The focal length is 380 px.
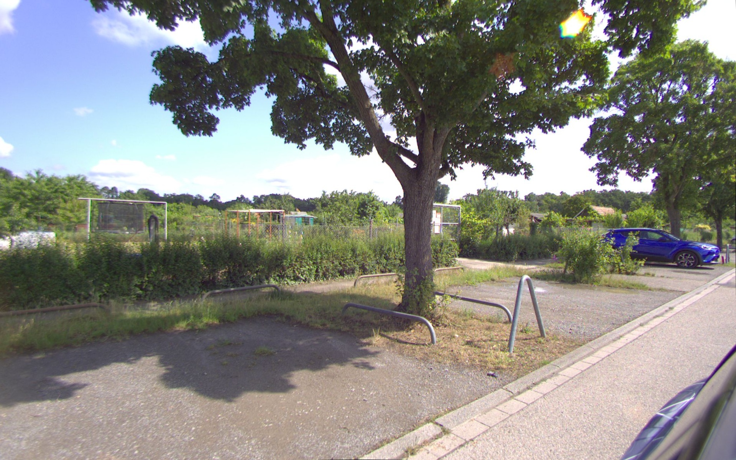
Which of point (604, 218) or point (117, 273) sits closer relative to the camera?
point (117, 273)

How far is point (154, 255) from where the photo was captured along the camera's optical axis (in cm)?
780

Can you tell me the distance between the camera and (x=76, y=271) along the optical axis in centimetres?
681

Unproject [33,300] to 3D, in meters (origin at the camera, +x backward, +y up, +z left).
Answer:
(-6.46, -1.23, 5.60)

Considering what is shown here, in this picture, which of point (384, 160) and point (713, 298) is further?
point (713, 298)

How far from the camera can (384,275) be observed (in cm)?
941

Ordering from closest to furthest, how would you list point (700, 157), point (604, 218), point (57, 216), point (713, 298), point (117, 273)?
1. point (117, 273)
2. point (713, 298)
3. point (700, 157)
4. point (57, 216)
5. point (604, 218)

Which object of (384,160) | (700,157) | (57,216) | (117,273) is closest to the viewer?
(384,160)

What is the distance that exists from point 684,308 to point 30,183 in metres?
37.9

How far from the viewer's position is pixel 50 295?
6566 mm

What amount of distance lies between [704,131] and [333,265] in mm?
16114

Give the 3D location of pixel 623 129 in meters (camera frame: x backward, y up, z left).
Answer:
(-17.37, 4.22, -11.86)

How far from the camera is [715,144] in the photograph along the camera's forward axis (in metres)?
15.5

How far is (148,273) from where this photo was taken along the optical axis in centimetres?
768

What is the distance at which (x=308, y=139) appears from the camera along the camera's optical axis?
872 centimetres

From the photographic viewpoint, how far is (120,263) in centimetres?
733

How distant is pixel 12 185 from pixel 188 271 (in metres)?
32.3

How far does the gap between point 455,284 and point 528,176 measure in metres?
4.35

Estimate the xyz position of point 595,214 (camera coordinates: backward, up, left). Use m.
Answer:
(-33.64, 0.96, -20.52)

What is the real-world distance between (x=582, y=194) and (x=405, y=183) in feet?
132

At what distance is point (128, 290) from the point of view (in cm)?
760

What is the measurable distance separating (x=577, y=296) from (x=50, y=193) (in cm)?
3628

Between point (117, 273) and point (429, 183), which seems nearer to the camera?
point (429, 183)
